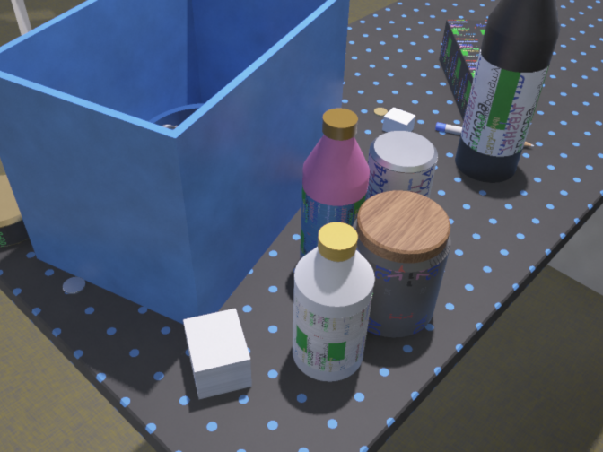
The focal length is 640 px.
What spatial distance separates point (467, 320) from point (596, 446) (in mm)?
1037

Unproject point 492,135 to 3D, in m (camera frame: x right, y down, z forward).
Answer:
(0.219, -0.104, 0.732)

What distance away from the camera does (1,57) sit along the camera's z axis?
53.5 cm

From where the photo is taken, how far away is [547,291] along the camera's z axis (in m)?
1.766

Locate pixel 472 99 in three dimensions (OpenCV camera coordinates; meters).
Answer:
(0.196, -0.146, 0.733)

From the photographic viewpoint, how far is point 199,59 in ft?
2.604

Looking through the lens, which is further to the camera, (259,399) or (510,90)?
(510,90)

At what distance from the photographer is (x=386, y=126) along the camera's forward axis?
84.3 centimetres

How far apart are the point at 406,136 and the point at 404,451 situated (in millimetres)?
985

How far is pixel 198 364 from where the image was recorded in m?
0.528

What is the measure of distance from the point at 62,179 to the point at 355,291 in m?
0.267

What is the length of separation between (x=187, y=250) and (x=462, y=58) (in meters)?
0.526

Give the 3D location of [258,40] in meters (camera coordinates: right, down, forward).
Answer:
(-0.048, -0.211, 0.734)

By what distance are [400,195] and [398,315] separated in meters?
0.107

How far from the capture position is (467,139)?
759mm

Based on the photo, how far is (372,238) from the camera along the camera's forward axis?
0.534 meters

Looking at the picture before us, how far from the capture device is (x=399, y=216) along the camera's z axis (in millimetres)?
555

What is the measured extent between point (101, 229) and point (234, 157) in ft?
0.451

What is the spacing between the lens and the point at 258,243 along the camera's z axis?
65.6cm
